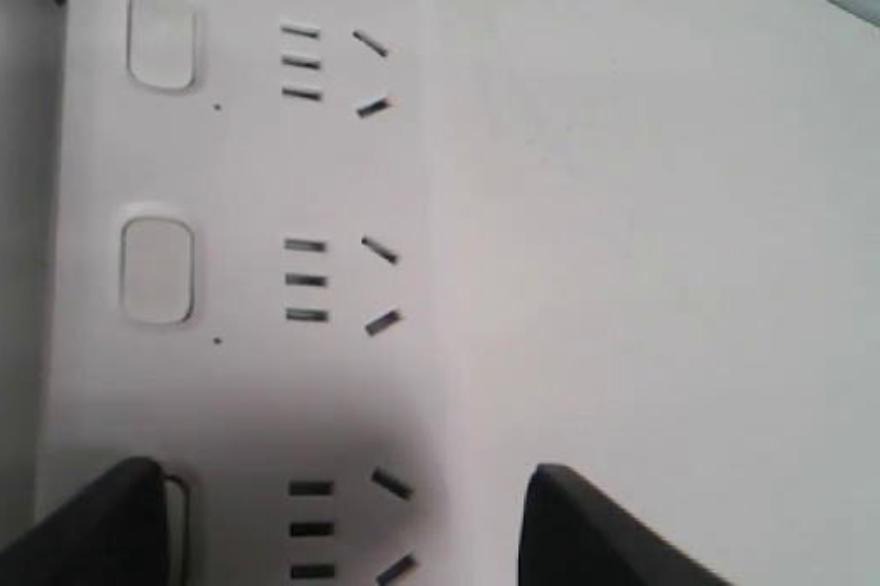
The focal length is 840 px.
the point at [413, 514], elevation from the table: 2.5 cm.
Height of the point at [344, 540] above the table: 2.5 cm.
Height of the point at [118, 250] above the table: 2.3 cm.
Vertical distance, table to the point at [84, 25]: 2.2 cm.
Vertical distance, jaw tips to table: 2.9 cm.
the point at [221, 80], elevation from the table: 2.3 cm.
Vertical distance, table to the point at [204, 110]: 2.3 cm.
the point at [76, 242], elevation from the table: 2.3 cm.
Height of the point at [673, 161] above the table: 0.0 cm.
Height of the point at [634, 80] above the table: 0.0 cm.
